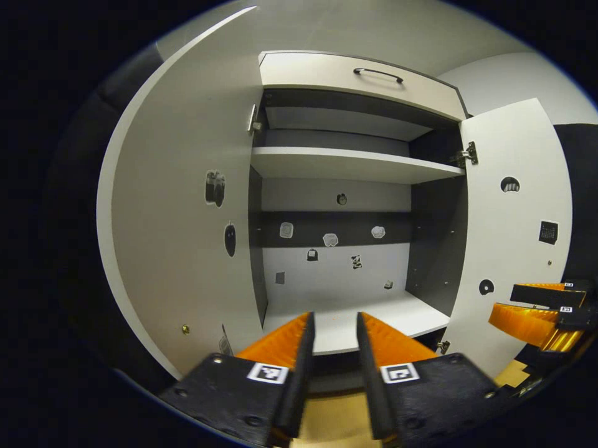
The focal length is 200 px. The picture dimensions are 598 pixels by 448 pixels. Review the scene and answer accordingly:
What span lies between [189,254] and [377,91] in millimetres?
442

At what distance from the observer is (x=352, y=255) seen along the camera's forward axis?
606 mm

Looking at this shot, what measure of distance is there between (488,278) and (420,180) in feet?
1.193

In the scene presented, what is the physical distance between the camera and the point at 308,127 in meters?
0.549

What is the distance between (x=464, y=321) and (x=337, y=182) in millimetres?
576

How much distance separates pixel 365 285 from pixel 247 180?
0.534 metres

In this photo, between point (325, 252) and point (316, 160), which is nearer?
point (316, 160)

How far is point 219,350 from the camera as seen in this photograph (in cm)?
13.6

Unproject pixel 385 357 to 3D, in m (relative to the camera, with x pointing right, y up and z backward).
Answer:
(0.038, -0.074, -0.069)

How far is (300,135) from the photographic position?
22.70 inches

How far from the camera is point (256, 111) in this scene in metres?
0.297

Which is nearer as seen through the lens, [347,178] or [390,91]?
[390,91]

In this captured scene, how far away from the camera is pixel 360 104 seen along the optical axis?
13.92 inches

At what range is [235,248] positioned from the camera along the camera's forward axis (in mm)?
249

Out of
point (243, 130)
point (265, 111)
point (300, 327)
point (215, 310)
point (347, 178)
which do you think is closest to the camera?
point (300, 327)

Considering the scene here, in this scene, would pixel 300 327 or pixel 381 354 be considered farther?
pixel 300 327

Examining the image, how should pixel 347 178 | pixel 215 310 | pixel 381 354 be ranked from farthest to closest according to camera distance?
1. pixel 347 178
2. pixel 215 310
3. pixel 381 354

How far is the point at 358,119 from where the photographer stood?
0.453 m

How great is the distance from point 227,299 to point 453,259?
1.659 ft

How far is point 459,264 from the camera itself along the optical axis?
36.0 centimetres

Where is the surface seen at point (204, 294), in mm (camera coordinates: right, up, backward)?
(-81, -64, -141)

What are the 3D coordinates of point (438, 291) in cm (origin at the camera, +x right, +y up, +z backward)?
(38.9, -22.5, -43.8)

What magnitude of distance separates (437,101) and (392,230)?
1.567 feet
